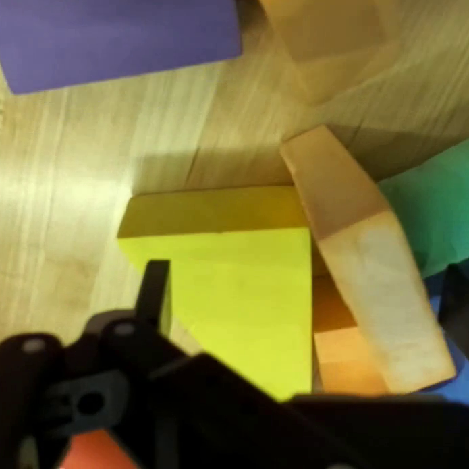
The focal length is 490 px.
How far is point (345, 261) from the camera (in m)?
0.143
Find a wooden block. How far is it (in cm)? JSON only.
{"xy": [355, 228], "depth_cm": 13.8}
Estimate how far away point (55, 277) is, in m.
0.245
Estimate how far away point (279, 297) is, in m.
0.202
